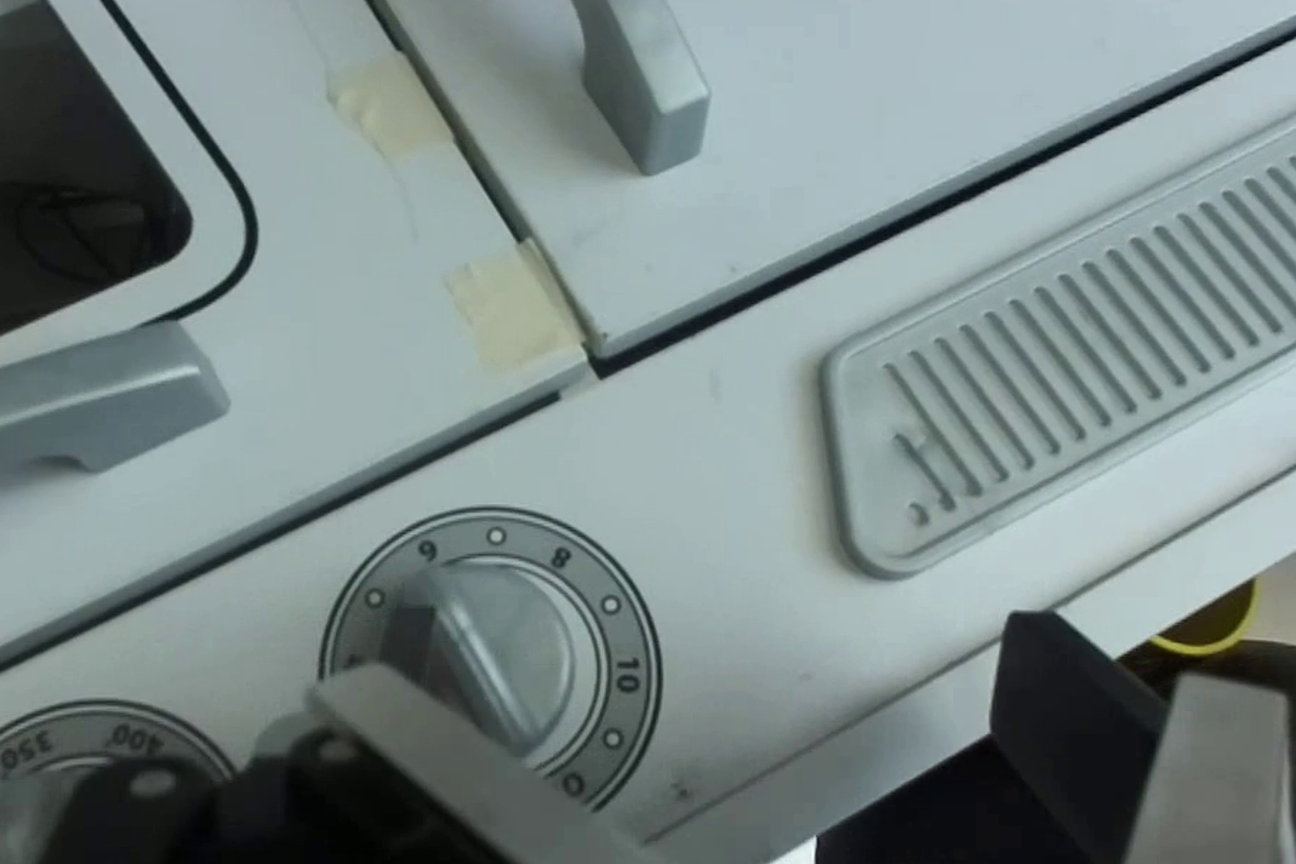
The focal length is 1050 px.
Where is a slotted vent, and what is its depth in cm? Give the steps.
Pixel: (1133, 323)
Edges: (1101, 222), (1194, 405)
Size in pixels = √((1194 - 1101)² + (405 - 222)²) = 205 px
Real size ≈ 4.0 cm
Distance from the camera = focal length × real size / size in pixels = 1050 × 4.0 / 205 = 20.5 cm
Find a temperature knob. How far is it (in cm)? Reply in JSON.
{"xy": [9, 841], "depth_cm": 16.6}
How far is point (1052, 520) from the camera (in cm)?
18.7
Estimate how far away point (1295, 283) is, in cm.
20.4
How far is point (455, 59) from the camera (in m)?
0.210
